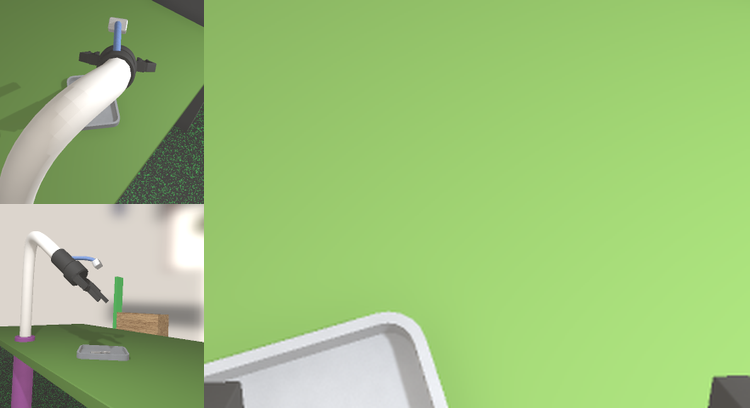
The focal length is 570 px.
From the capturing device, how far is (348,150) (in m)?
0.385

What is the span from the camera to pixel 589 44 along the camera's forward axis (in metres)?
0.454

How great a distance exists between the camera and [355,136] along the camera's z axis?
1.283ft

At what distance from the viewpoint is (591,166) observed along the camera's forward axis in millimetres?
392

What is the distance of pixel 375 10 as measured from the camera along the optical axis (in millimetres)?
461

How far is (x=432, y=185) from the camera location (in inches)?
14.74

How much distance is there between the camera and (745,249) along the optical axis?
14.37 inches

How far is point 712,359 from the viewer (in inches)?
12.84

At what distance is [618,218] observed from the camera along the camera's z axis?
37.0 centimetres
